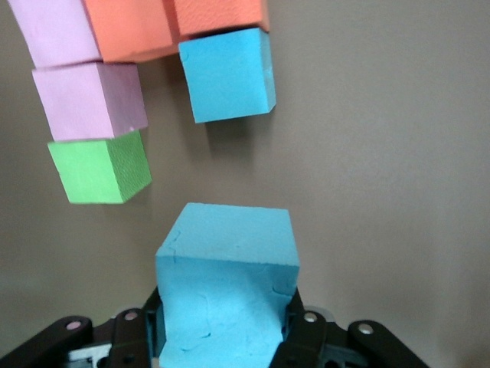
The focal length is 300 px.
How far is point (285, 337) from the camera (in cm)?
13.0
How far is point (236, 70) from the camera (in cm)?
21.5
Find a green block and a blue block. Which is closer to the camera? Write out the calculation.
Green block: at (99, 168), depth ≈ 26.5 cm
Blue block: at (226, 280), depth ≈ 12.2 cm
Depths: 12.2 < 26.5
Closer to the camera: blue block
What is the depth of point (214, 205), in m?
0.16
